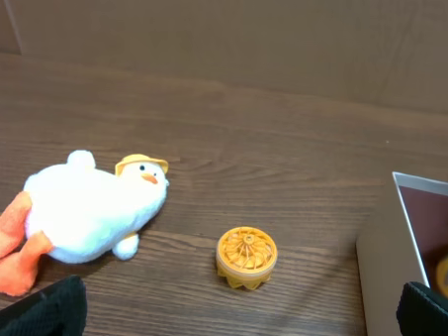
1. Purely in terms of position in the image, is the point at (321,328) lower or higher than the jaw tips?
Lower
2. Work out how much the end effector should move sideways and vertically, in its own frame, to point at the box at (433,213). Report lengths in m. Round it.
Right by 0.17 metres and down by 0.08 metres
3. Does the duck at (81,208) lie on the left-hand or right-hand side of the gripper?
Left
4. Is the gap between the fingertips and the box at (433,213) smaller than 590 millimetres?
Yes
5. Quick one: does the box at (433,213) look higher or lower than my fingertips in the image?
Higher
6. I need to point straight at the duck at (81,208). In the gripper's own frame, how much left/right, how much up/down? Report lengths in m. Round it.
Left by 0.12 metres and down by 0.05 metres
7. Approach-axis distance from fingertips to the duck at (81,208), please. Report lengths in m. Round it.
0.13 metres
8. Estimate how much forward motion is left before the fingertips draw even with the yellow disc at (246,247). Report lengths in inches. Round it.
6 inches
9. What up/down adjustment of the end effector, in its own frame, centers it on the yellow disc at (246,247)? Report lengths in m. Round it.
Down by 0.10 metres
